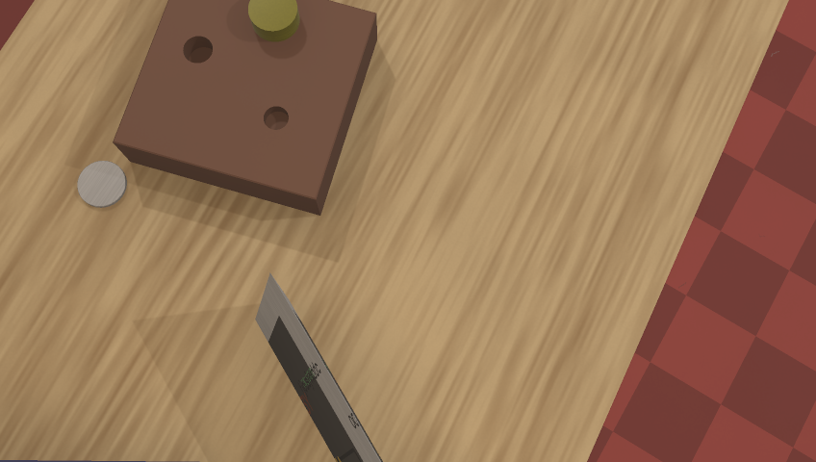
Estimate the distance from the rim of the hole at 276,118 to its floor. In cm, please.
~0.5 cm
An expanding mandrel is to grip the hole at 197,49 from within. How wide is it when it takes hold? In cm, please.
~1.2 cm
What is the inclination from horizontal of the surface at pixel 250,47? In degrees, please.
~0 deg
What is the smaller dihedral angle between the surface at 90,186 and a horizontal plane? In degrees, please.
~0 deg
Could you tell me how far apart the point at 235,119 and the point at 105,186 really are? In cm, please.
~6.3 cm
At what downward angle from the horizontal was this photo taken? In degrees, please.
~76 deg
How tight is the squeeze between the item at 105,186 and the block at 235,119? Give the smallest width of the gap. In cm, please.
~0.5 cm
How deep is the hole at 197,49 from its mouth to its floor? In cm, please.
~1.0 cm
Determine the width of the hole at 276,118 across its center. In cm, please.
~1.0 cm
